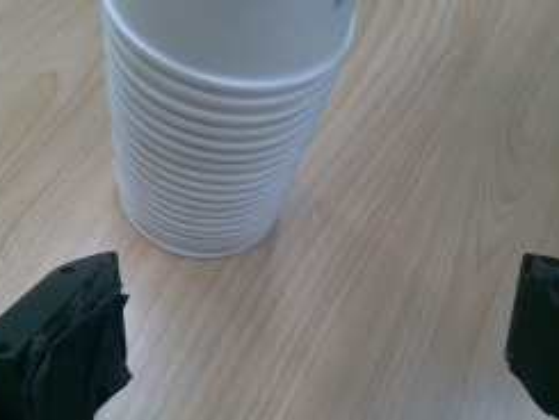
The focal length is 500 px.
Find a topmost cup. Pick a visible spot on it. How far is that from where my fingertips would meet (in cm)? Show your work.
Where the fingertips would meet: pixel (309, 307), depth ≈ 11.4 cm
Topmost cup: pixel (247, 44), depth ≈ 11.7 cm
Ahead = object depth − fingertip depth = 11.7 − 11.4 = 0.3 cm
Right of the fingertips ≈ -1.4 cm
Down from the fingertips ≈ -6.2 cm
Straight-line distance = √(ahead² + right² + down²) = √(0.3² + (-1.4)² + (-6.2)²) = 6.4 cm
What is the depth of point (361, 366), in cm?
20.1
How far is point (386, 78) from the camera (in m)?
0.281
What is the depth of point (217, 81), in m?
0.125
